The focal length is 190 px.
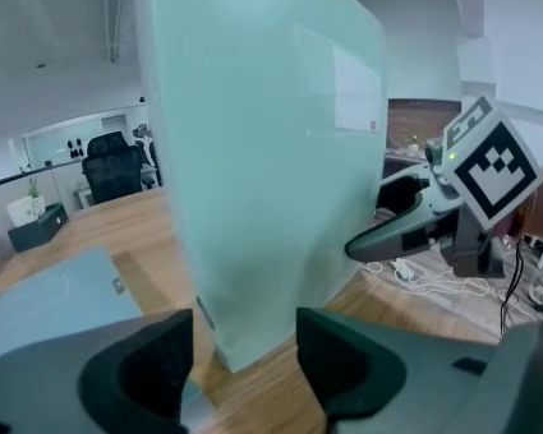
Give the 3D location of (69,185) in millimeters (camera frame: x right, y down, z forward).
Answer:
(-1679, -270, 1097)

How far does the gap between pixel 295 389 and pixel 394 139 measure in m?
3.21

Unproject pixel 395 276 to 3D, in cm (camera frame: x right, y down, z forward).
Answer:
(19.5, 9.2, 27.5)

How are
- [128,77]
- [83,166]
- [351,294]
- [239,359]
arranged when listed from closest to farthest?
[239,359], [351,294], [83,166], [128,77]

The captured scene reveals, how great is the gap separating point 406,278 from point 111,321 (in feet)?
1.27

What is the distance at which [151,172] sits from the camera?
154.3 cm

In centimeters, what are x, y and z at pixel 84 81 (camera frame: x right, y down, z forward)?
(-435.1, -335.4, 274.7)

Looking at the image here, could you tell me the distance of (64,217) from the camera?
50.9cm

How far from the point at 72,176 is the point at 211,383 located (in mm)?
2074

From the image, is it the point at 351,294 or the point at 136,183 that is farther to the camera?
the point at 136,183

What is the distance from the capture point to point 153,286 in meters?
0.26

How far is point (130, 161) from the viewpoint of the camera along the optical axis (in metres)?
1.26

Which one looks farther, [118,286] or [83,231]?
[83,231]

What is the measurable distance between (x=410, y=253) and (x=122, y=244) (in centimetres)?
53.2

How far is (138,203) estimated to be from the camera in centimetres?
65.9

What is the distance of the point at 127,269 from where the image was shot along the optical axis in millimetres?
295

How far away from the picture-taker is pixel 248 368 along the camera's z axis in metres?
0.16

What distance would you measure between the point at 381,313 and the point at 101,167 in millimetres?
1823

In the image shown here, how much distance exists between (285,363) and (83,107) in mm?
6077

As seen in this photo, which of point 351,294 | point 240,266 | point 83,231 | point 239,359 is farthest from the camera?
point 83,231

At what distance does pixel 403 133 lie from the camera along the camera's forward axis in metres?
2.37

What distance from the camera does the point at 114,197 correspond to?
4.051 ft

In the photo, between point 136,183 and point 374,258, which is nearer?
point 374,258
